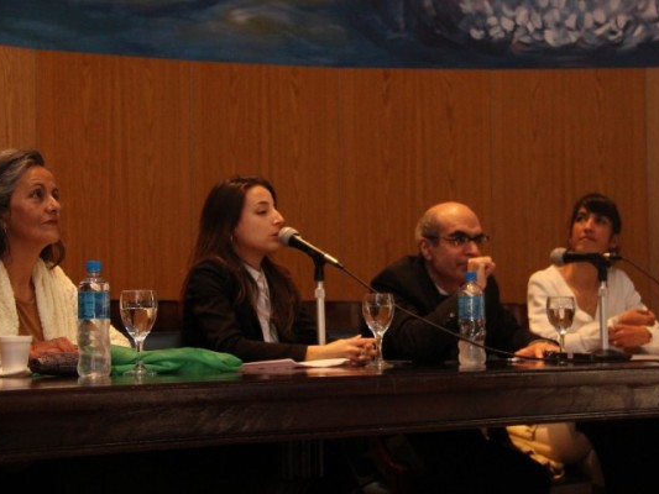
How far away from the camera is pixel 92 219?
537 cm

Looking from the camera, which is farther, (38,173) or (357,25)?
(357,25)

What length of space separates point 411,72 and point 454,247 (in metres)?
2.17

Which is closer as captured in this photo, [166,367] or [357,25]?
[166,367]

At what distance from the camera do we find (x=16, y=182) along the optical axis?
3.38m

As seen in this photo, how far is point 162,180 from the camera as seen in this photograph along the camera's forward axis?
5507mm

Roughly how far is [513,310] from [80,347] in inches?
108

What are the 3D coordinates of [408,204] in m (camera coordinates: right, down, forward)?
(0.37, -0.20, 5.86)

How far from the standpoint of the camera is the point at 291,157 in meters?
5.73

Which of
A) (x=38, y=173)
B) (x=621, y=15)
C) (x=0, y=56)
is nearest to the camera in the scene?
(x=38, y=173)

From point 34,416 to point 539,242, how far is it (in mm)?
4227

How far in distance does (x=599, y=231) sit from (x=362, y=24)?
1825mm

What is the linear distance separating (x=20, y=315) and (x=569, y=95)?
11.4 feet

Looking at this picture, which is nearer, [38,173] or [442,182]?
[38,173]

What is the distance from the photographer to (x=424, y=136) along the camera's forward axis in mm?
5900

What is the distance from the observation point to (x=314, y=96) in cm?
579

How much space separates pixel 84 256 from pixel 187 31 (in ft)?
3.99

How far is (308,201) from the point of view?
5730 mm

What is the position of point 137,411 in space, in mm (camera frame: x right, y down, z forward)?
(-315, 271, 2063)

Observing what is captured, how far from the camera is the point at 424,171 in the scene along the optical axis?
5884 millimetres

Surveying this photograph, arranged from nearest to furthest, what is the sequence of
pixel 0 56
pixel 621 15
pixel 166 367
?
1. pixel 166 367
2. pixel 0 56
3. pixel 621 15

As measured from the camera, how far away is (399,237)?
19.1 ft

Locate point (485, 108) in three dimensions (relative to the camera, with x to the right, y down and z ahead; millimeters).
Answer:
(735, -656, 5948)
